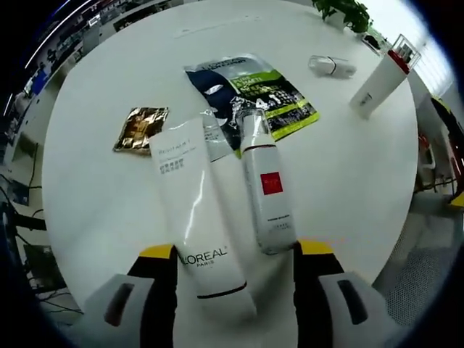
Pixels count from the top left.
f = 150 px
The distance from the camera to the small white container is 17.5 centimetres.
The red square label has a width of 1.5 centimetres.
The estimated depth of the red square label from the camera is 10.8 centimetres.
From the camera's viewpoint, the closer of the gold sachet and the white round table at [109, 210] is the white round table.
